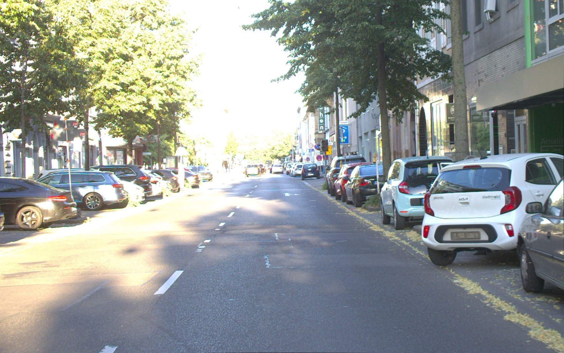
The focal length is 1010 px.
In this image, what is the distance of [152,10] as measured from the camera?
51214mm

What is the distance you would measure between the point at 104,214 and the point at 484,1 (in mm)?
14484

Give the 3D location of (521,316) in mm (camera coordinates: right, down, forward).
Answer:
(2418, 1424, 10081)

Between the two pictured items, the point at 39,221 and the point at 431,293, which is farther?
the point at 39,221

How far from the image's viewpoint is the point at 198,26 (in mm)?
52163

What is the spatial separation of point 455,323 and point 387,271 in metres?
4.54

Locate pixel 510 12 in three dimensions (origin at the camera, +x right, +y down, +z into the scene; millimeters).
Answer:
(6675, -4627, 29187)

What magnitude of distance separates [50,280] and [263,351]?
6.68 metres

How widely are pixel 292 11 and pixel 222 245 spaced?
12688 mm

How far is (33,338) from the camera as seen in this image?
9.15 m

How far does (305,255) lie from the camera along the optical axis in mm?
16736

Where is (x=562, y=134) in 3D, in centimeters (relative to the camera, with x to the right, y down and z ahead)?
(723, -98, 2574)

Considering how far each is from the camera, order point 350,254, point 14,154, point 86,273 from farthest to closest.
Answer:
point 14,154 > point 350,254 > point 86,273

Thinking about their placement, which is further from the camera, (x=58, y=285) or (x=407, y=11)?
(x=407, y=11)

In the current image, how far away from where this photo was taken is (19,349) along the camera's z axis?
338 inches

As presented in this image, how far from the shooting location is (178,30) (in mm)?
49285

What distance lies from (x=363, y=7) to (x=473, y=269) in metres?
15.2

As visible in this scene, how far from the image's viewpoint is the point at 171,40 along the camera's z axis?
4899 centimetres

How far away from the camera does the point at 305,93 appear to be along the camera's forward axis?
184ft

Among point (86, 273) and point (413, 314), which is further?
point (86, 273)

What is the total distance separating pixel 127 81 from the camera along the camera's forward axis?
3942cm

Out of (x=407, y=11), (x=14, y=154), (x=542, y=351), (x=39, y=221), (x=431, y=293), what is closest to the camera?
(x=542, y=351)

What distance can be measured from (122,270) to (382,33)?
15.1 m
